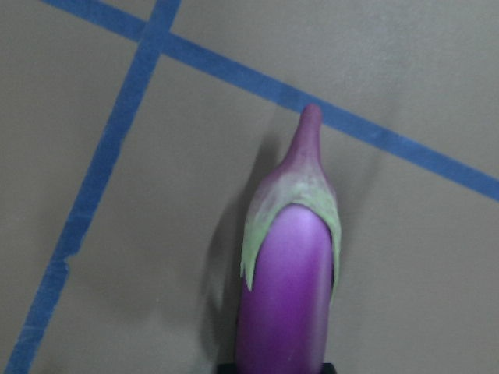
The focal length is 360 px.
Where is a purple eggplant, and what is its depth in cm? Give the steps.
Position in the image: (290, 257)
Endpoints: (244, 237), (339, 243)
Span in pixels = √((339 − 244)² + (243 − 237)²) = 95 px
Real span ≈ 3.5 cm
Distance = focal length × real span ÷ span in pixels = 360 × 3.5 ÷ 95 = 13.3 cm
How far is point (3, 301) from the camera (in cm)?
15.9
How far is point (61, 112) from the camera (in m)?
0.157
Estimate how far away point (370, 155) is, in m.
0.172
